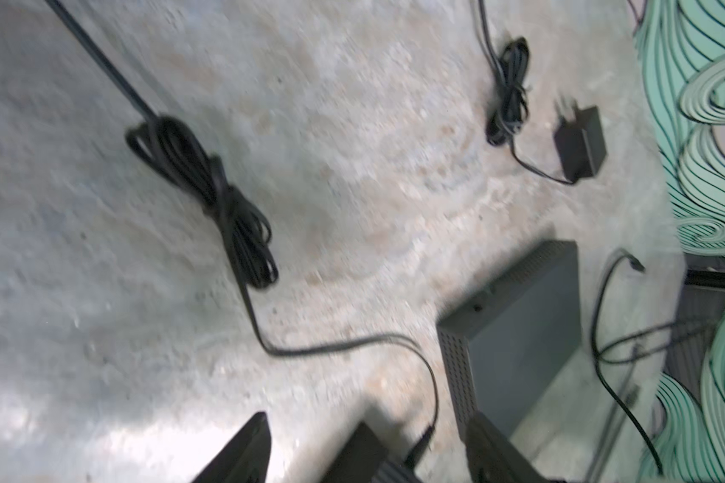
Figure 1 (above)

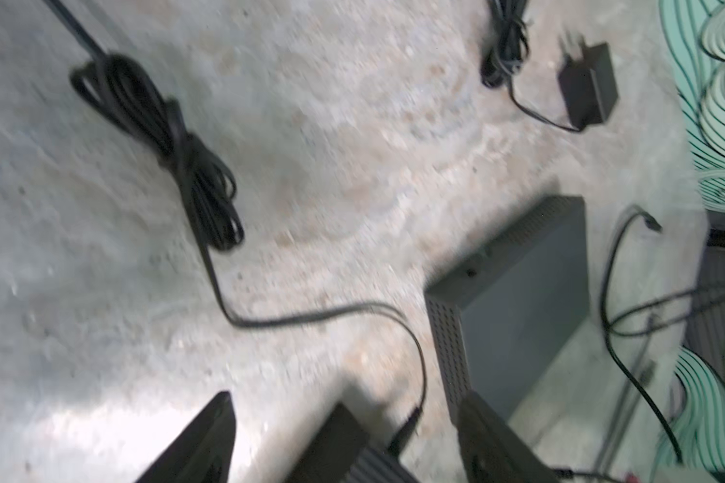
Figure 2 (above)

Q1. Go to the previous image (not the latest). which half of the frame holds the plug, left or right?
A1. Right.

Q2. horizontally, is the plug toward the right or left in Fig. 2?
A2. Right.

